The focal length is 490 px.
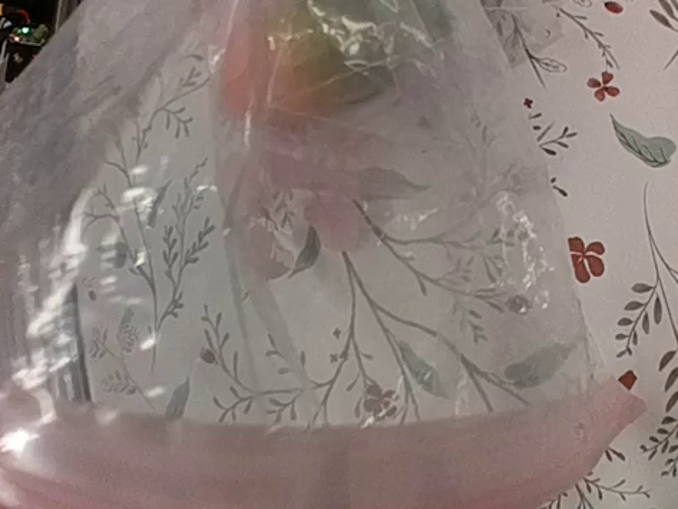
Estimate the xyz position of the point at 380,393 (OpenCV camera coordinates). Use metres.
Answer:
(0.016, 0.056, 0.193)

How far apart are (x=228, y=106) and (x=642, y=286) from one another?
0.666 feet

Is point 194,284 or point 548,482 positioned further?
point 194,284

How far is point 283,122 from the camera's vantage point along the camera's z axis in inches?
8.57

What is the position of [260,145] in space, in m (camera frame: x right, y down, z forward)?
(-0.037, -0.050, 0.222)

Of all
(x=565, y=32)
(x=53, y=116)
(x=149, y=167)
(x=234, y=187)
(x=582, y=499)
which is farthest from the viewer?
(x=53, y=116)

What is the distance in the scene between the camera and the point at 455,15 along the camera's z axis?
0.636 ft

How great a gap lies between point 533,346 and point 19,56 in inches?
18.68

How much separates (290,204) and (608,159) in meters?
0.133

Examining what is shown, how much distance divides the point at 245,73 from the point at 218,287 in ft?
0.349

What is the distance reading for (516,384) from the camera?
0.557 feet

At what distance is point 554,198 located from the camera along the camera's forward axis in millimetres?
168

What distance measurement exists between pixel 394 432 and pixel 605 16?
19.3cm

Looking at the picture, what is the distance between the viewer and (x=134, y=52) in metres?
0.278

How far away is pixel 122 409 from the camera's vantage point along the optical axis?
0.249m

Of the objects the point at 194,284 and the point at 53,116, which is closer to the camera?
the point at 194,284

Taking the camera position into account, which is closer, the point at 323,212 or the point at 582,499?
the point at 582,499

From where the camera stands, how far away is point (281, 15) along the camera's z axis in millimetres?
230

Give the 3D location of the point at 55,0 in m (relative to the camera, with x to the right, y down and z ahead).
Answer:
(-0.283, -0.240, 0.379)

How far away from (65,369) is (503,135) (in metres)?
0.292

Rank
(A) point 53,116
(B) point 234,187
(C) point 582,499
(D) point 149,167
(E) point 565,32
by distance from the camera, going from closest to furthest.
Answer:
(C) point 582,499 → (E) point 565,32 → (B) point 234,187 → (D) point 149,167 → (A) point 53,116

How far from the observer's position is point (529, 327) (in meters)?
0.170

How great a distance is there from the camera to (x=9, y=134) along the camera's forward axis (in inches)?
13.01
